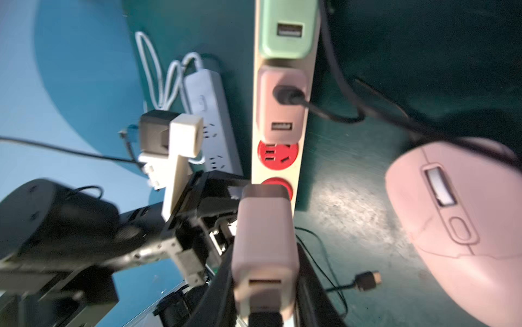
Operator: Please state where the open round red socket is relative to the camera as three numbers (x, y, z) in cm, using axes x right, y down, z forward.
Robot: (1.5, 0.1, 15.3)
